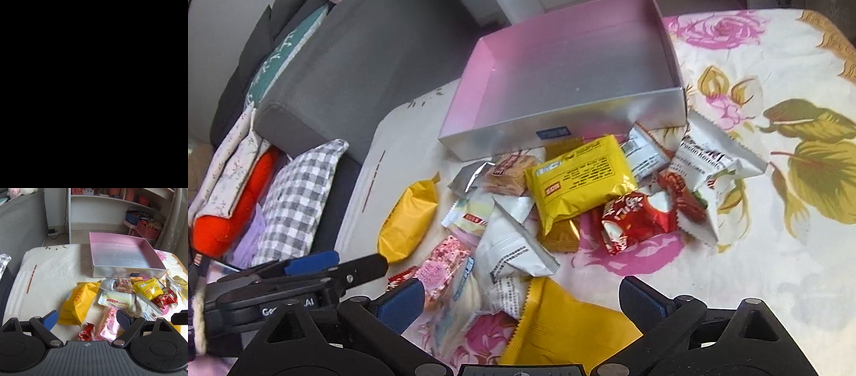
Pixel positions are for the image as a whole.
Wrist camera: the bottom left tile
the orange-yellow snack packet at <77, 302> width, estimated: 4.8 cm
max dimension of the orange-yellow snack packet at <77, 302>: 9.9 cm
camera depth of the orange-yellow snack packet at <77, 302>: 20.3 cm
